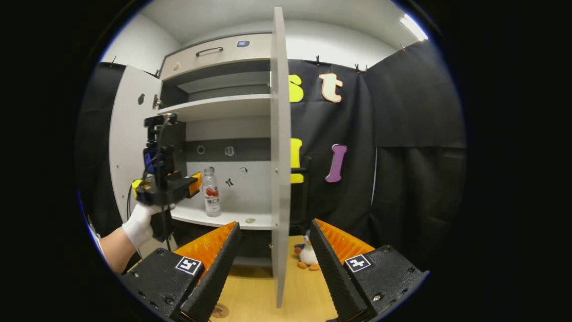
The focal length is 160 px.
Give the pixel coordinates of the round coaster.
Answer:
(220, 310)

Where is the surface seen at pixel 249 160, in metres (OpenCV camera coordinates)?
(-0.152, -0.003, 0.643)

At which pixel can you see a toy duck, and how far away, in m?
(307, 254), 0.537 m

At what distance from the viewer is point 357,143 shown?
1086mm

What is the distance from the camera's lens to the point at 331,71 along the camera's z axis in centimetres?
103.5

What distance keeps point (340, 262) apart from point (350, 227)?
1327mm

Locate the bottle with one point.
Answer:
[211,192]

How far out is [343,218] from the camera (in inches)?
44.40

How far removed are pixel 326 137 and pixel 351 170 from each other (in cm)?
33.6

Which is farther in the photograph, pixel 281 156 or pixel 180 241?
pixel 180 241

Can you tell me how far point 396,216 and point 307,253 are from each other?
741 millimetres

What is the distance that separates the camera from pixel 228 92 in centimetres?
63.8

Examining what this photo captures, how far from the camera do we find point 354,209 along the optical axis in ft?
3.711

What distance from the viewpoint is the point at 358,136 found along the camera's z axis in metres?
1.083

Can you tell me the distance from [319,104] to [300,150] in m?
0.403

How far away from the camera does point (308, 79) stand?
1000 mm

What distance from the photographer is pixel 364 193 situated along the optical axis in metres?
1.128

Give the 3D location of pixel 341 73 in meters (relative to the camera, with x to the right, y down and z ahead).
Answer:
(0.495, -0.850, 1.048)

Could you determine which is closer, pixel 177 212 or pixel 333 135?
pixel 177 212

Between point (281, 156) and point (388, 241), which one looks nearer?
point (281, 156)
